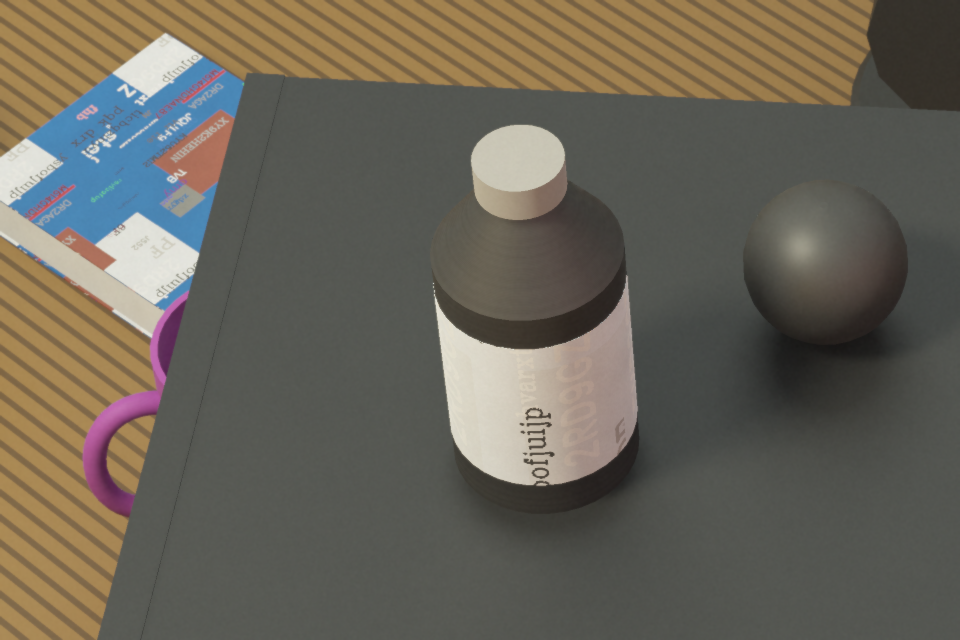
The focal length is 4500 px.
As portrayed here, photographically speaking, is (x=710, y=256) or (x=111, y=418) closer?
(x=710, y=256)

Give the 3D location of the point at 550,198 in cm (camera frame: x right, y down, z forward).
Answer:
(2.2, -3.9, 143.6)

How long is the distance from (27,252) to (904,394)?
605 mm

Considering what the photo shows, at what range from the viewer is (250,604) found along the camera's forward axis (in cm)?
150.2

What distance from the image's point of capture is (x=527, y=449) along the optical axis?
1.494 meters

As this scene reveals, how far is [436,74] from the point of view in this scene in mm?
2093

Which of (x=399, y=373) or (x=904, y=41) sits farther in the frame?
(x=904, y=41)

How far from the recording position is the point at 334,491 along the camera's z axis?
60.33 inches

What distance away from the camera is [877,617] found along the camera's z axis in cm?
147.7

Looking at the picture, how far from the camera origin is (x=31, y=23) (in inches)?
84.15

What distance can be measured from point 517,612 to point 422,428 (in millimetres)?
89

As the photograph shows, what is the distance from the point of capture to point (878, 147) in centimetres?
162.3

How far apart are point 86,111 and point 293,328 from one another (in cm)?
49.3

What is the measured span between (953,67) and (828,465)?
433 mm

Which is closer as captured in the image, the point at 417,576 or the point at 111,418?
the point at 417,576

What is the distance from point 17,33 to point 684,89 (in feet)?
1.051

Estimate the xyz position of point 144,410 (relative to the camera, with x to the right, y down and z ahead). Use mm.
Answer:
(-137, 37, 1844)

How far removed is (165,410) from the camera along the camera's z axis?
1563 mm

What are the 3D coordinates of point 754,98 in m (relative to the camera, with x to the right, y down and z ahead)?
(0.126, -0.102, 2.066)

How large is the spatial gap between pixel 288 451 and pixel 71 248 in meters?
0.471

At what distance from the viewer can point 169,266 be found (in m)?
1.984
